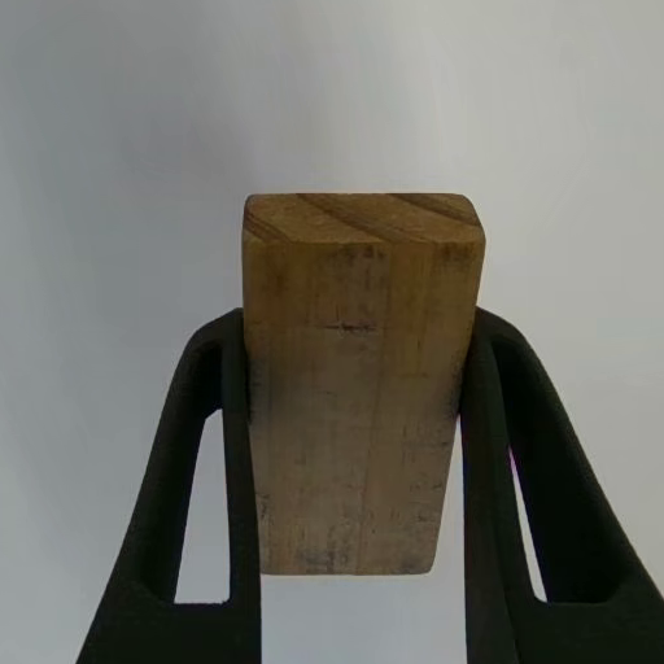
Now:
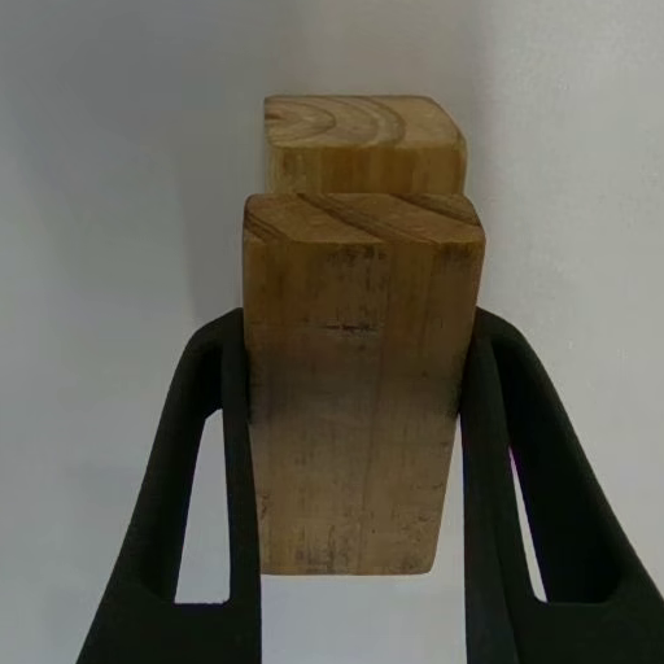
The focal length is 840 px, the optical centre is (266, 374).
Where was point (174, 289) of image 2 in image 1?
out of view
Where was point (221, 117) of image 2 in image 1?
out of view
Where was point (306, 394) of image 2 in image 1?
moved
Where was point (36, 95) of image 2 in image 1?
out of view
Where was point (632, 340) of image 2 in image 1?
out of view
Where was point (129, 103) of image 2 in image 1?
out of view
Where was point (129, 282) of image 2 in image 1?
out of view
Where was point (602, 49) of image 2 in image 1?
out of view
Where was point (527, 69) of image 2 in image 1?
out of view
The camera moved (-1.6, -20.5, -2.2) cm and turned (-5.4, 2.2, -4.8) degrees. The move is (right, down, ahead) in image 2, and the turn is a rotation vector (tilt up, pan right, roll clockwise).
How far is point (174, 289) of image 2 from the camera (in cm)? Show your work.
In image 1: out of view, so can't triangulate
Estimated depth: about 15.9 cm
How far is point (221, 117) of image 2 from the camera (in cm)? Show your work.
In image 1: out of view, so can't triangulate
Estimated depth: about 14.3 cm
